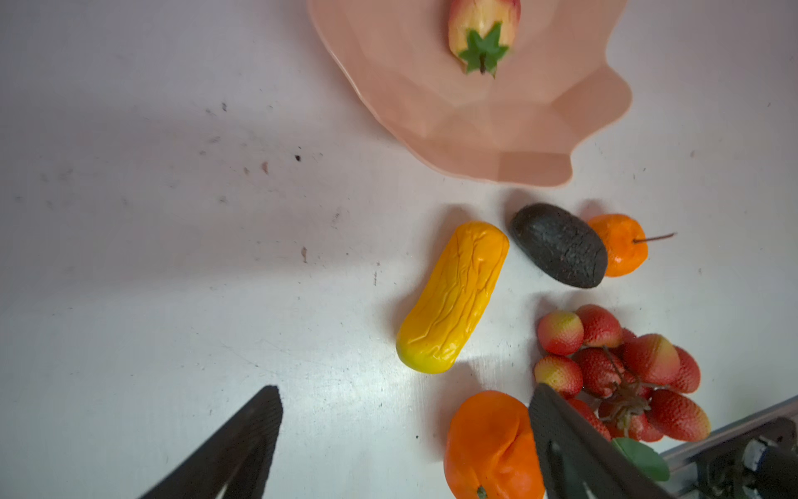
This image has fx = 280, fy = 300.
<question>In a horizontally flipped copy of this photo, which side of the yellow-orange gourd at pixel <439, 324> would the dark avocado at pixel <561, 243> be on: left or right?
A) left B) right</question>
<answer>A</answer>
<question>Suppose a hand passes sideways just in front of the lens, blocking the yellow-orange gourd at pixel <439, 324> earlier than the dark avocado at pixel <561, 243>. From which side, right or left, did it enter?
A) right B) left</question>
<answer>B</answer>
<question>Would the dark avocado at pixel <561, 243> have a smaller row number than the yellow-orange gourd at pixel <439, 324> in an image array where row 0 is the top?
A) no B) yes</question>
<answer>B</answer>
